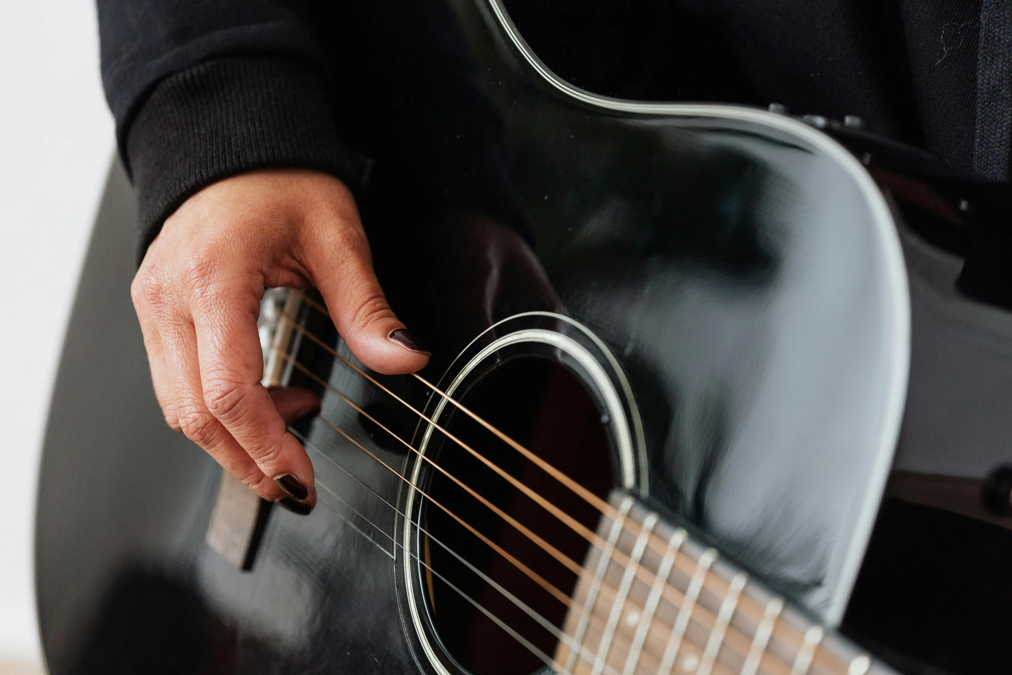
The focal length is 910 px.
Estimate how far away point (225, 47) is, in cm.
40.1
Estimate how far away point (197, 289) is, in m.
0.363
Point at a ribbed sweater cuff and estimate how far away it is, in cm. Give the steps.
Location: (231, 132)
Endpoints: (128, 162), (326, 103)
Size in the image = √((326 − 128)² + (162 − 103)²) = 207 px
Physical size ≈ 9.0 cm
Depth = focal length × physical size / size in the image = 910 × 9.0 / 207 = 39.6 cm
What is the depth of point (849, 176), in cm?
27.5
